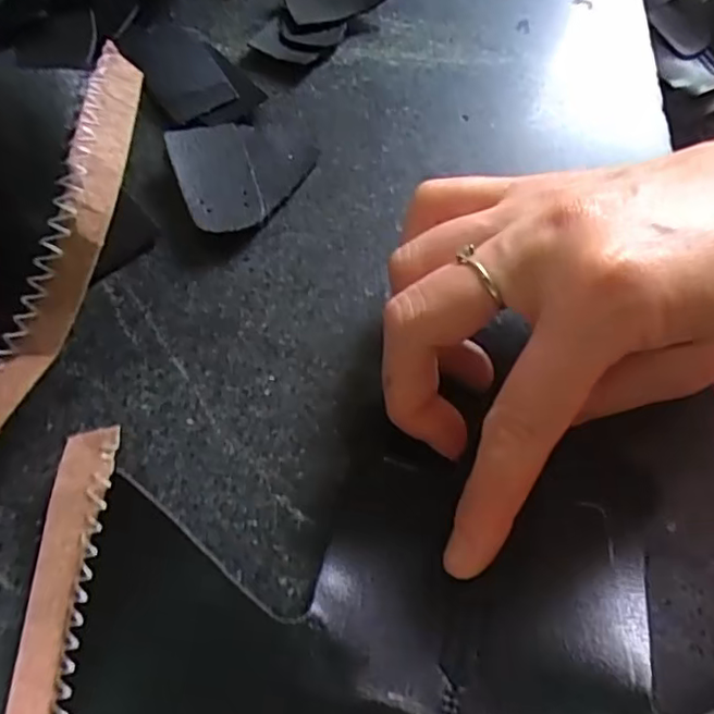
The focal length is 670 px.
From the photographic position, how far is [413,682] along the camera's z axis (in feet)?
0.589

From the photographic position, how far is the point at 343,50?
0.287 m

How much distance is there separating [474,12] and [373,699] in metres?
0.274

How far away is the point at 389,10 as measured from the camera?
0.957ft

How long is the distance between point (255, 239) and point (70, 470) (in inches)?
4.01

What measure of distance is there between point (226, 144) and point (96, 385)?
4.12 inches

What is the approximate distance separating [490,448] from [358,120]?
0.158 meters

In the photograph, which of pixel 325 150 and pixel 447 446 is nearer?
pixel 447 446

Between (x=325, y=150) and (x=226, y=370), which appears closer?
(x=226, y=370)

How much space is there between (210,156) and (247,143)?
1.6cm

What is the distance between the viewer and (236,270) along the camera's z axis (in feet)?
0.791

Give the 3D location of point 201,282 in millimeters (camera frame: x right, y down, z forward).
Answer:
(-55, -27, 238)

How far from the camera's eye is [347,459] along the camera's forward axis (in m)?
0.210

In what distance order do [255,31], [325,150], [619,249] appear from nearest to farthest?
[619,249]
[325,150]
[255,31]

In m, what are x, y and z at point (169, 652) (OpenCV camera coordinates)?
(-0.051, 0.080, 0.180)

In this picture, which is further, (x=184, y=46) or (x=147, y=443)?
(x=184, y=46)

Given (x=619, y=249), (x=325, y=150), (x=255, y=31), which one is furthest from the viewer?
(x=255, y=31)

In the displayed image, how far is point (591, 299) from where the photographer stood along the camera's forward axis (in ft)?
0.523

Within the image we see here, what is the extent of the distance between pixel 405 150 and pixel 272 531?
155 mm

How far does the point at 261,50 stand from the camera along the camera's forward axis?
28.0cm

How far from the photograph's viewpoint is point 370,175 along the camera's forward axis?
0.848 ft

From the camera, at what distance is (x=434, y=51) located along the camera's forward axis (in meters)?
0.287

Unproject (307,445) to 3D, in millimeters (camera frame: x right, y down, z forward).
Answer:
(-16, 28, 214)
